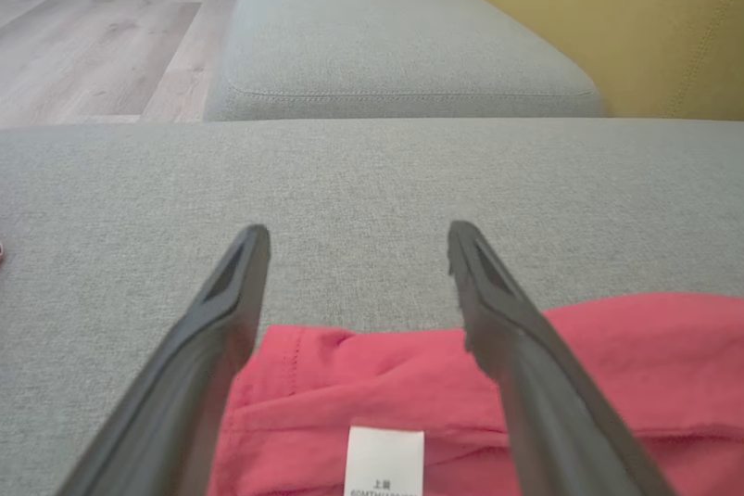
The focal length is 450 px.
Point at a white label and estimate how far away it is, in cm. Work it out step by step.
Position in the image: (386, 452)
Endpoints: (345, 468), (423, 473)
Span in the image = sqrt((423 - 345)^2 + (473 - 468)^2) = 78 px
Physical span: about 2.6 cm
Depth = focal length * physical span / span in the image = 450 * 2.6 / 78 = 15.0 cm
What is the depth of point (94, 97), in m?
1.266
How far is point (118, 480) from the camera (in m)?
0.053
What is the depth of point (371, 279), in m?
0.241
